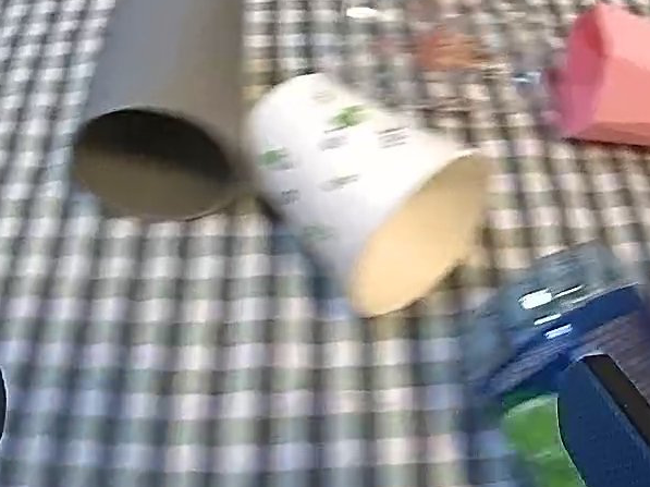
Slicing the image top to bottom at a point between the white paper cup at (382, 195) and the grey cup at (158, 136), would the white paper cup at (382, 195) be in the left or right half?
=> right
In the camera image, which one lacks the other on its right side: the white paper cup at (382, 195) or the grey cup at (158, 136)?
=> the white paper cup
